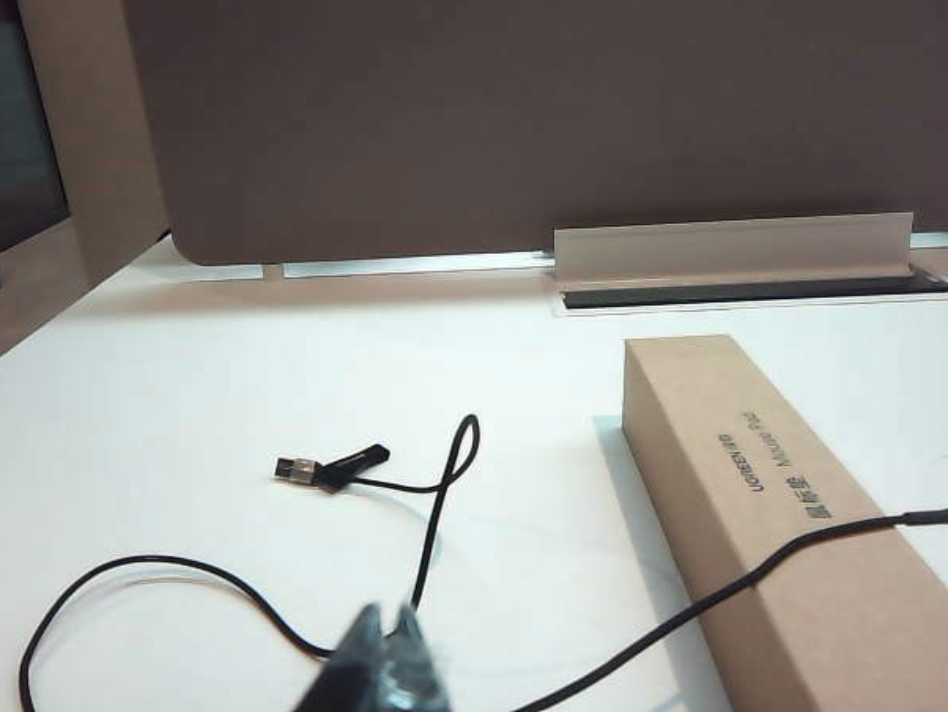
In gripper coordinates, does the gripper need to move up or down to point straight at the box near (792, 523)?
down
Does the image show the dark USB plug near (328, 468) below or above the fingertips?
above
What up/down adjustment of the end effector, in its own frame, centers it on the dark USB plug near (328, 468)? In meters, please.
down: 0.205
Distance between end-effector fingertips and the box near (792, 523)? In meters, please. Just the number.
0.239
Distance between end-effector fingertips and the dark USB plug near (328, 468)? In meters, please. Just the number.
0.354
